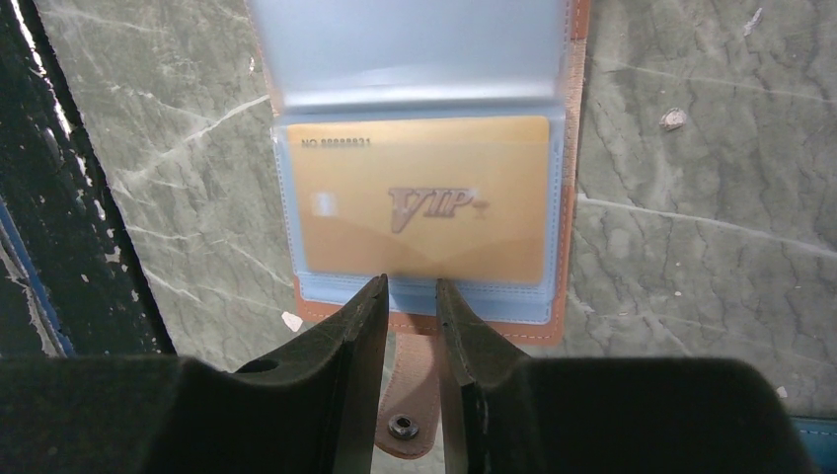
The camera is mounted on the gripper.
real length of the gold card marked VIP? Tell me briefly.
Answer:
85 mm.
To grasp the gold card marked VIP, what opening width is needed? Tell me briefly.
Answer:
Just about 53 mm.
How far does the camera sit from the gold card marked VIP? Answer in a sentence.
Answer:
I'd say 141 mm.
